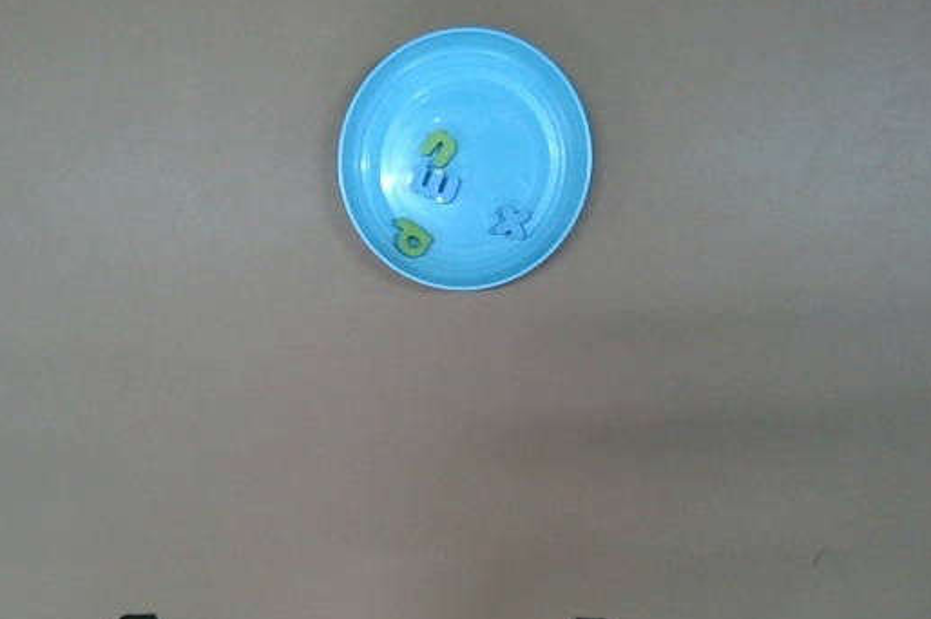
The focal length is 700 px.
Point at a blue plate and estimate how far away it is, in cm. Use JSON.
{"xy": [529, 131], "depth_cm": 56.3}
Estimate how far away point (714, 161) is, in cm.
56.9
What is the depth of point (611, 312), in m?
0.60
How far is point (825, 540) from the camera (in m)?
0.63
